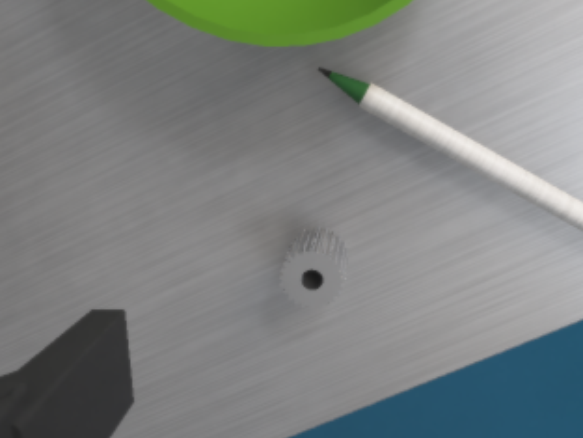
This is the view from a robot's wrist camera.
**Not the pixel distance, the real one: how far is the pen at (501, 172) from the surface at (56, 32), in cm? No need to be exact. Format: JSON**
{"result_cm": 14}

**The pen at (501, 172) — depth, in cm? No need to be exact. Format: JSON**
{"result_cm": 17}

**What depth does the camera see the surface at (401, 293) at, in cm? No need to be exact. Format: JSON**
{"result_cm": 20}

